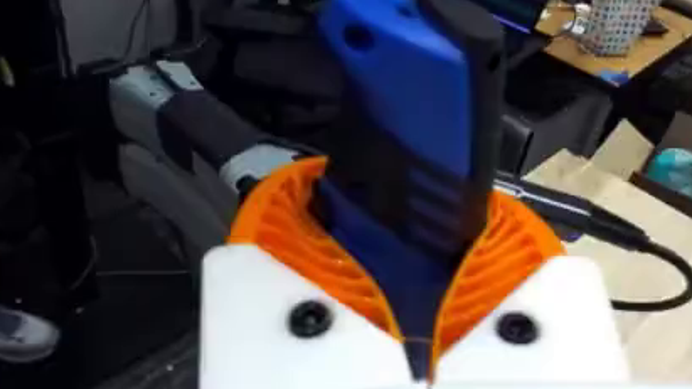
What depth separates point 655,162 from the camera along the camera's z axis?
3.031 feet

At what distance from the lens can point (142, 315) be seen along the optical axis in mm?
1625

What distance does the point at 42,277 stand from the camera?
65.17 inches

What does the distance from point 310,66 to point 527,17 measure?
2.557 ft

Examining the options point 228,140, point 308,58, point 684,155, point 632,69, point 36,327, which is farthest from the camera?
point 308,58

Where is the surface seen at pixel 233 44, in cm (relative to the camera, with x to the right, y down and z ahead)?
(-27.5, -37.0, 153.1)

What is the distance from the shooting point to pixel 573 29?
137.7 cm

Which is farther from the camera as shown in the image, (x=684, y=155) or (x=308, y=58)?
(x=308, y=58)

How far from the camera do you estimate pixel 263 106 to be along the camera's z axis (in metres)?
1.70

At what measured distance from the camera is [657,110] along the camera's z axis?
2.32 meters

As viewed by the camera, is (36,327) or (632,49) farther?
(36,327)

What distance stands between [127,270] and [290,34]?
780 millimetres

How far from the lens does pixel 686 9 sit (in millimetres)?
1722

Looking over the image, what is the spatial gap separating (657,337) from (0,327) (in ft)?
4.54

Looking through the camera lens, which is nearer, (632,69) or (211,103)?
(211,103)

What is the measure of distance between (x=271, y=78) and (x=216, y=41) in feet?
0.54

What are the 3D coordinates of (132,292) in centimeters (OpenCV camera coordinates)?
(-54.4, 24.8, 167.4)

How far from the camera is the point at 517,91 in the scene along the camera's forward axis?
1481mm

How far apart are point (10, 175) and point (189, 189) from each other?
1.62 meters

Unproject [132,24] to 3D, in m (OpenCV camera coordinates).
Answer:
(-0.735, -0.593, 2.190)

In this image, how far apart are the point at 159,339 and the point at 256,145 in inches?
49.43

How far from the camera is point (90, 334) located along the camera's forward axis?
1566mm

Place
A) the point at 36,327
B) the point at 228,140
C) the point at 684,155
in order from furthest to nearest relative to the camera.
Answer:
1. the point at 36,327
2. the point at 684,155
3. the point at 228,140
